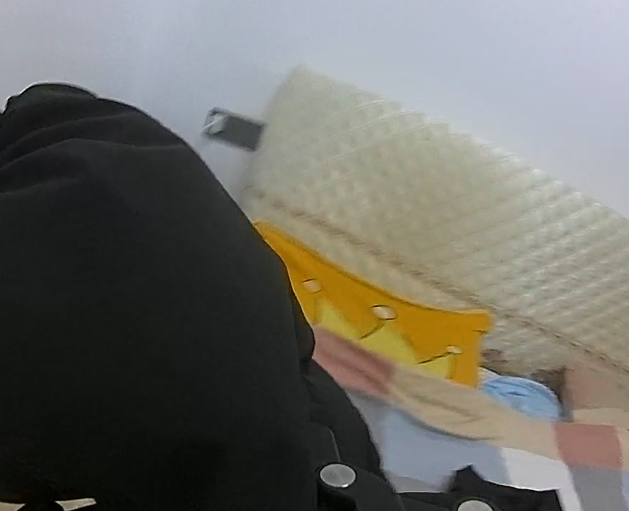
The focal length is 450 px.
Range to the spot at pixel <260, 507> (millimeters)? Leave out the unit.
69

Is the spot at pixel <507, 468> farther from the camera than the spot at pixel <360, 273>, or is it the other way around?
spot at pixel <360, 273>

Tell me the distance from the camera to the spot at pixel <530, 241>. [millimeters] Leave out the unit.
1039

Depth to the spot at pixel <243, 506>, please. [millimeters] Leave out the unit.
69

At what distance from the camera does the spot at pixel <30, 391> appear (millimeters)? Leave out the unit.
64

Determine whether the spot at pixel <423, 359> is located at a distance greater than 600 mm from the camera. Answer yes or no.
Yes.

